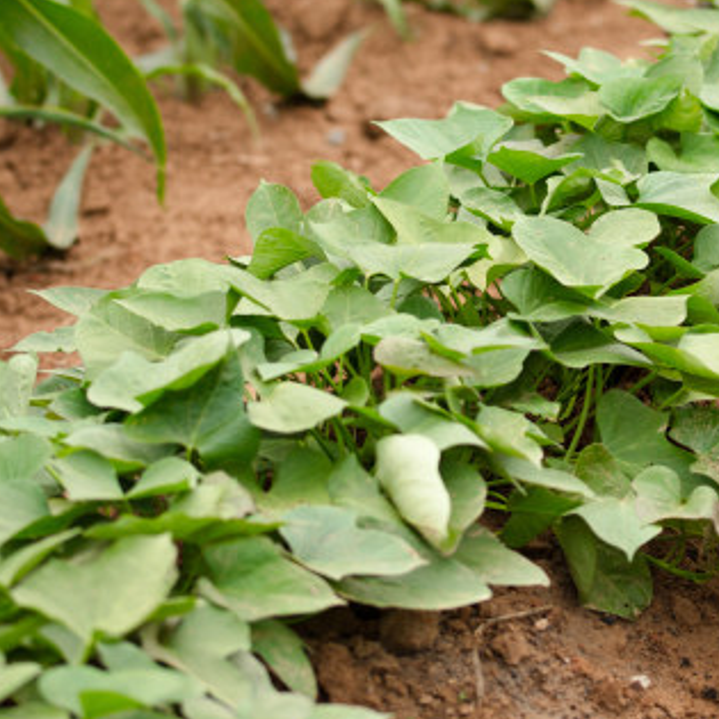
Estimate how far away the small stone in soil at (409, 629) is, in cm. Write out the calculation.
Opposite edges: (377, 630), (440, 630)
Actual size ≈ 5.8 cm
Apparent size = 440 - 377 = 63 px
Focal length ≈ 1610 px
Distance from the camera = focal length · actual size / apparent size = 1610 · 5.8 / 63 = 148.2 cm
